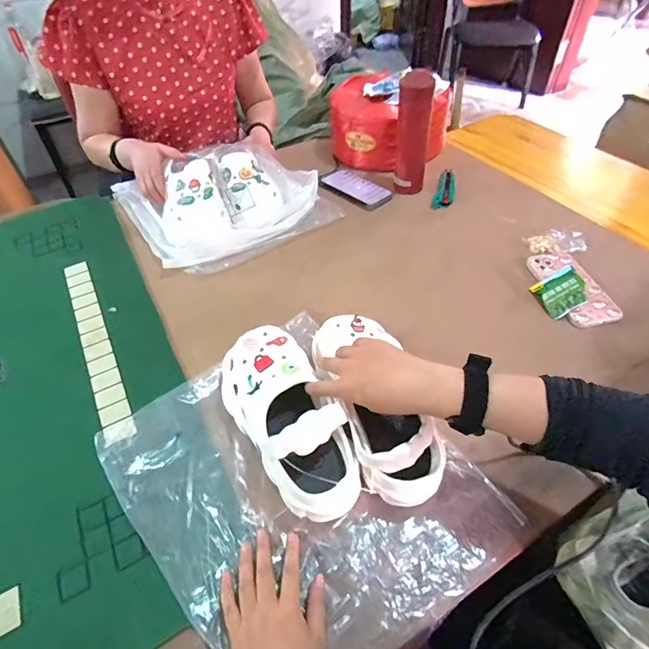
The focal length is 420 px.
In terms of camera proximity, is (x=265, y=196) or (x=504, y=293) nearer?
(x=504, y=293)

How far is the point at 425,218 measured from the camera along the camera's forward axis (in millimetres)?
818

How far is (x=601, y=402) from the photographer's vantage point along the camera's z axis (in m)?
0.359

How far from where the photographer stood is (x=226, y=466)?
1.724ft

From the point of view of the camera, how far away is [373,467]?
0.447 m

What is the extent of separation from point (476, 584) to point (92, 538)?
41.2 centimetres

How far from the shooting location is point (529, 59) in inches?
86.39

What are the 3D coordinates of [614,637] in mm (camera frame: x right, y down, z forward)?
(283, 306, 411)

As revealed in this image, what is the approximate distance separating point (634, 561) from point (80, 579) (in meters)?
0.805

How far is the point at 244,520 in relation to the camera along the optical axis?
1.566ft

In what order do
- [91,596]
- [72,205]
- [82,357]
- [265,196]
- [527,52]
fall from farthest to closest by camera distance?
[527,52] > [72,205] > [265,196] > [82,357] > [91,596]

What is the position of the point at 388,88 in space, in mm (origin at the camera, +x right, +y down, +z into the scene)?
(135, -500, 897)

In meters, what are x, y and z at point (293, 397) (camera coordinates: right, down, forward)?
(-0.039, 0.091, 0.527)

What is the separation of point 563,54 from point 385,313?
224.7 cm

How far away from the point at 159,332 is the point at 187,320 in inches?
1.85

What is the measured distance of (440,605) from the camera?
429 millimetres

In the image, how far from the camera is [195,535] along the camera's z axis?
46.0cm

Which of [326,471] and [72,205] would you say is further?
[72,205]

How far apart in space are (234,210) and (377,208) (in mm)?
284

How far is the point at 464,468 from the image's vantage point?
19.80 inches

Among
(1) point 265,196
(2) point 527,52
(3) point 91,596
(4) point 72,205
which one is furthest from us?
(2) point 527,52

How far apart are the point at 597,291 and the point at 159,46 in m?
0.934

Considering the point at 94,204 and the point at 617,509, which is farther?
the point at 94,204
